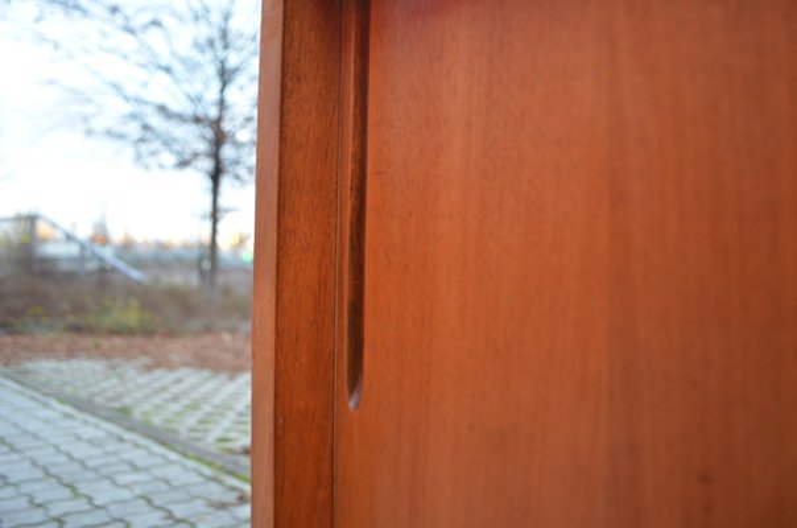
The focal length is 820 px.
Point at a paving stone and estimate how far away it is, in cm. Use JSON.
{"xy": [110, 495], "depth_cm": 281.7}
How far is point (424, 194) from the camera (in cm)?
178.0
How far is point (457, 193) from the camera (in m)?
1.750
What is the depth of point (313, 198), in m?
1.879
